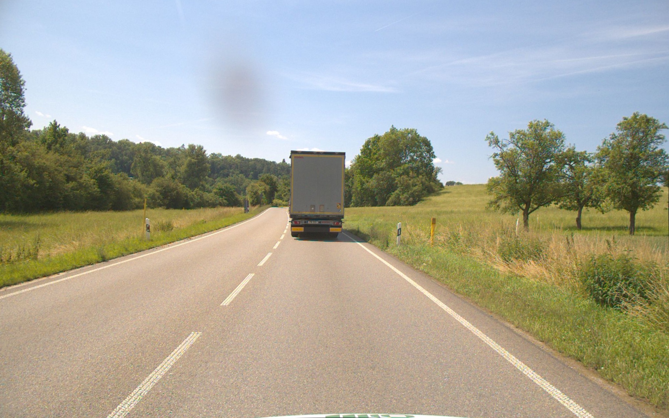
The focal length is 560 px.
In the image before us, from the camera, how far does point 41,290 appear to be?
388 inches

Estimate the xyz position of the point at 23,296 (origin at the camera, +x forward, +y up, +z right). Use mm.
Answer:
(9286, -1429, -5218)

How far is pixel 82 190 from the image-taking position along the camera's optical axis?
70356 millimetres

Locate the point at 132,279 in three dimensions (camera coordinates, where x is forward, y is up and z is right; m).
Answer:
(11.48, -1.44, -4.24)

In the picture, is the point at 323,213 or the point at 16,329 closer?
the point at 16,329

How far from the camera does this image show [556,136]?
2950 centimetres

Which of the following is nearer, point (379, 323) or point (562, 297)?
point (379, 323)

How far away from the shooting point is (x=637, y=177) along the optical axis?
1150 inches

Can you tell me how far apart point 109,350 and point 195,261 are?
31.1 feet

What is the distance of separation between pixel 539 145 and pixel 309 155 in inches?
510

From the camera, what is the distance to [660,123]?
95.6ft

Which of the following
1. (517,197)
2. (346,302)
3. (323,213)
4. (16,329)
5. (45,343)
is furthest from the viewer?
(517,197)

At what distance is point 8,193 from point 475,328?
55.7 m

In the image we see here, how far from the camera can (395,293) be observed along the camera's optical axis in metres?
10.2

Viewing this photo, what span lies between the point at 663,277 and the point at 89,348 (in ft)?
24.5

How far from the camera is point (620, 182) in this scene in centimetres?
2854

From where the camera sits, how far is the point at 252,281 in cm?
1164

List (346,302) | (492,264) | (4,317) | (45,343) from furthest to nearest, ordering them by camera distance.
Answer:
1. (492,264)
2. (346,302)
3. (4,317)
4. (45,343)

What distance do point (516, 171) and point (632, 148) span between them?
6024mm

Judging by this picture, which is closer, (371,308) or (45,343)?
(45,343)

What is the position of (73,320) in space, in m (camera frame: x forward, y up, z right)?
(7.32, -1.43, -3.47)

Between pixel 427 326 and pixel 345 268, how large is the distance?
6924 mm

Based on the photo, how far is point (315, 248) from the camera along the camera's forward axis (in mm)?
20617
